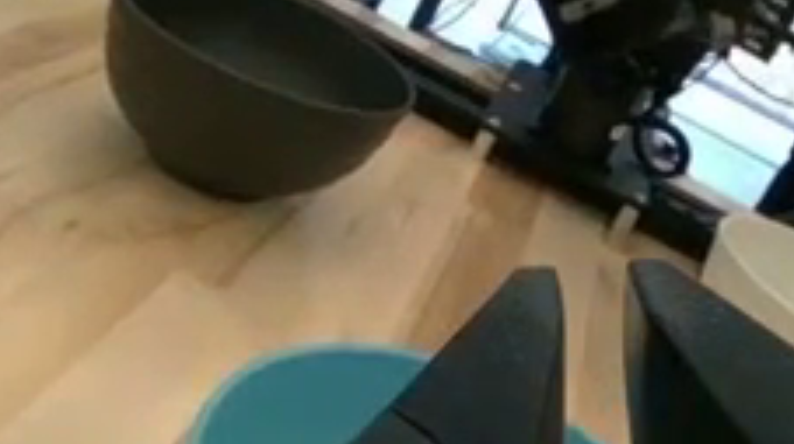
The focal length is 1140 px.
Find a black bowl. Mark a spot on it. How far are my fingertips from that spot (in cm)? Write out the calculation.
Where the fingertips would meet: at (588, 315), depth ~ 11.0 cm
Black bowl: at (257, 89), depth ~ 47.6 cm
Ahead = object depth - fingertip depth = 47.6 - 11.0 = 36.6 cm
Right of the fingertips ~ -10.5 cm
Down from the fingertips ~ -3.1 cm
Straight-line distance = sqrt(ahead**2 + right**2 + down**2) = sqrt(36.6**2 + (-10.5)**2 + (-3.1)**2) = 38.2 cm
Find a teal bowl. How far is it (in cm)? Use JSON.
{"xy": [299, 403], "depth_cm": 29.9}
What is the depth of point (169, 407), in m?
0.381
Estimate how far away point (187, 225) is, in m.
0.496
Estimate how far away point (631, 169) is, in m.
0.792
